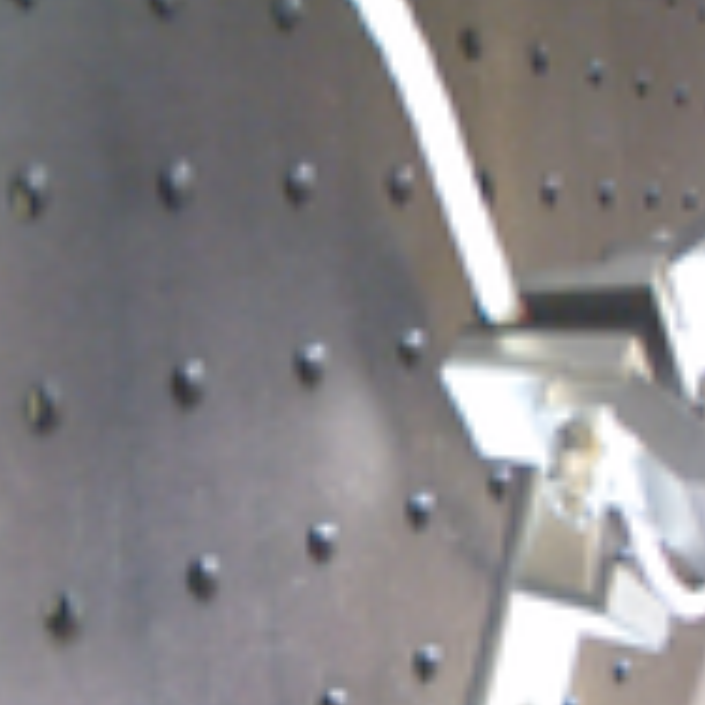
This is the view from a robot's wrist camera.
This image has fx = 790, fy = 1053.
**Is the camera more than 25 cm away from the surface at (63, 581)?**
no

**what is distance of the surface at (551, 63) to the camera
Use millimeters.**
189 mm

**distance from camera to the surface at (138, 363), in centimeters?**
12.1 cm

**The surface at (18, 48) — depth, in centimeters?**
10.9 cm

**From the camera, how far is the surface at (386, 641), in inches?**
6.0 in

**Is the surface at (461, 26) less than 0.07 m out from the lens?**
no

